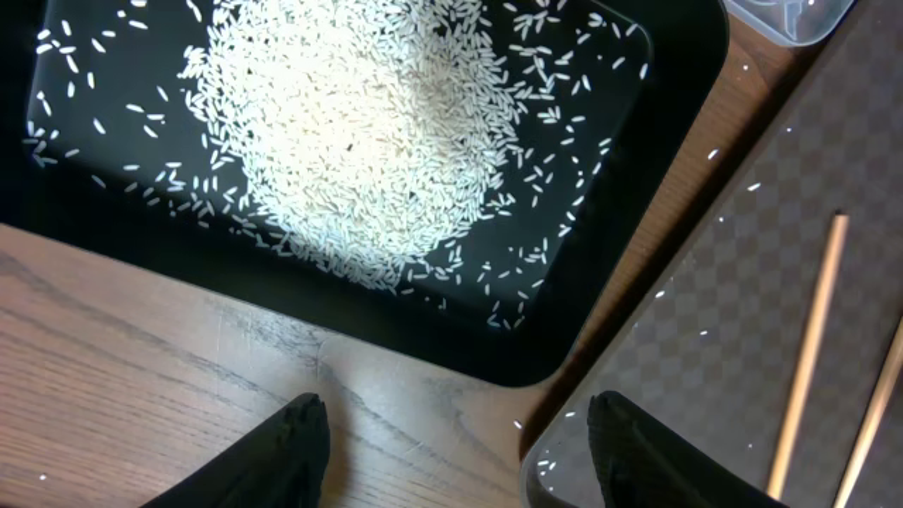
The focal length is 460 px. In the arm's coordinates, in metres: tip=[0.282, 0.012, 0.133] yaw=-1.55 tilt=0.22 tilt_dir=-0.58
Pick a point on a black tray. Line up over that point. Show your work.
Black tray: pixel (54, 203)
Going straight down, the gripper lands at: (419, 244)
Gap right in the picture ≈ -0.161 m
Gap up in the picture ≈ 0.024 m
Picture right, in the arm's axes = (cos(yaw), sin(yaw)) = (cos(-1.55), sin(-1.55)) = (0.021, -1.000)
Picture up, in the arm's axes = (-sin(yaw), cos(yaw)) = (1.000, 0.021)
Move = gap right × picture right + gap up × picture up = -0.161 × (0.021, -1.000) + 0.024 × (1.000, 0.021) = (0.021, 0.162) m
Goal = tip + move = (0.282, 0.012) + (0.021, 0.162) = (0.303, 0.174) m
Distance to move = √(0.021² + 0.162²) = 0.163 m
Lined up to begin with (within 0.02 m)? 0.163 ≥ 0.02, so no
